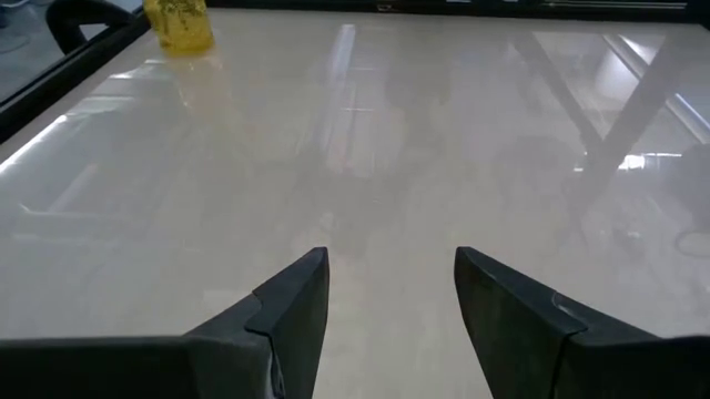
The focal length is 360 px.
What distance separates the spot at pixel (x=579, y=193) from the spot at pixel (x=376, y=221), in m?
They're about 0.153 m apart.

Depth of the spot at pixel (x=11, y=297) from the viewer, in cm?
About 20.9 cm.

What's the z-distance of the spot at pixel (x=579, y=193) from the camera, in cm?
26.3 cm from the camera.

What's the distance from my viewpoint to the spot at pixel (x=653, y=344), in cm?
4.2 cm from the camera.

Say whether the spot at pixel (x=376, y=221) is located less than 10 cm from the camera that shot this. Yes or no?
No.

